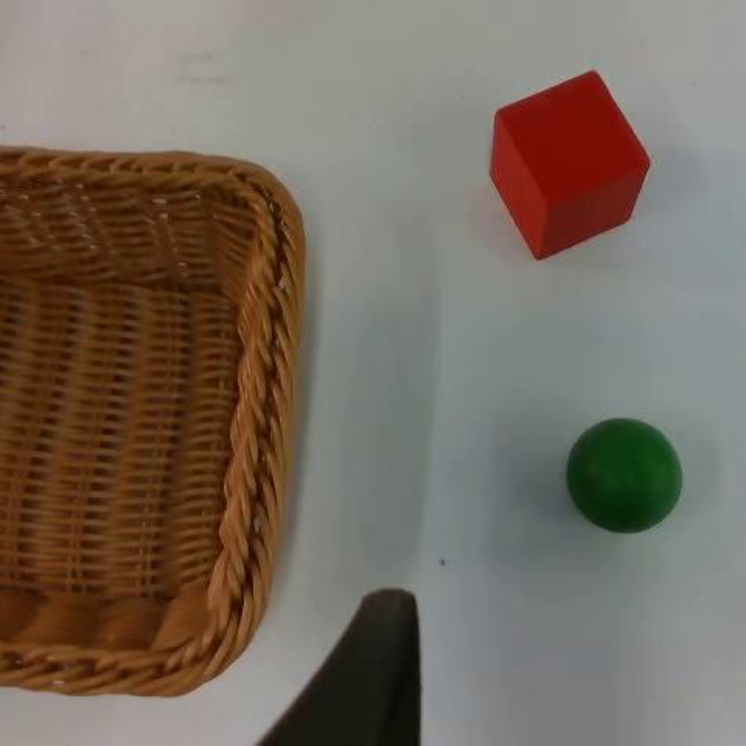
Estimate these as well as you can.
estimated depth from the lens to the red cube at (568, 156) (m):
0.38
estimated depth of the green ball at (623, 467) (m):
0.35
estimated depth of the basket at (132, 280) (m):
0.40
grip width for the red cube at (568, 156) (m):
0.06
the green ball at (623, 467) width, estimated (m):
0.04
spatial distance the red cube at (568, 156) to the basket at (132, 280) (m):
0.19
